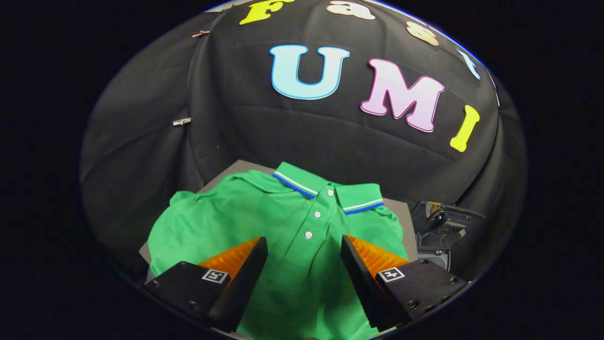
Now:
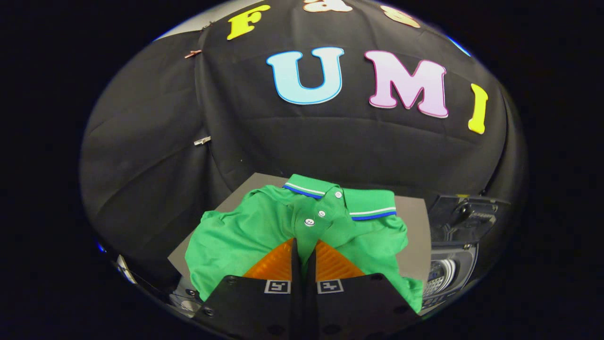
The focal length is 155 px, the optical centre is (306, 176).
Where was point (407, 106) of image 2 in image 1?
[396, 116]
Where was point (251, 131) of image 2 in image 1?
[234, 118]
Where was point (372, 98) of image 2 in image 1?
[364, 103]
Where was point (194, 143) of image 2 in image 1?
[173, 123]
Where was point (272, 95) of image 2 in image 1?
[265, 85]
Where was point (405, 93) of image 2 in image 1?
[397, 104]
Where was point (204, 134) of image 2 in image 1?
[185, 115]
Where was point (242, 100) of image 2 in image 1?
[233, 85]
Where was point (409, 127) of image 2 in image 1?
[393, 136]
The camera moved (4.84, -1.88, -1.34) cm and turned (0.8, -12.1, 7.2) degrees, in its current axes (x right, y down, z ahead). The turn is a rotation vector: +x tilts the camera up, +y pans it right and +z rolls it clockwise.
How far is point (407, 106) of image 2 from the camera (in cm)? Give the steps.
In image 1: (396, 116)
Lens distortion: too large to triangulate
Estimated depth ≈ 54.1 cm
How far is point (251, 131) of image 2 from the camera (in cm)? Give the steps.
In image 1: (234, 118)
Lens distortion: too large to triangulate
Estimated depth ≈ 95.5 cm
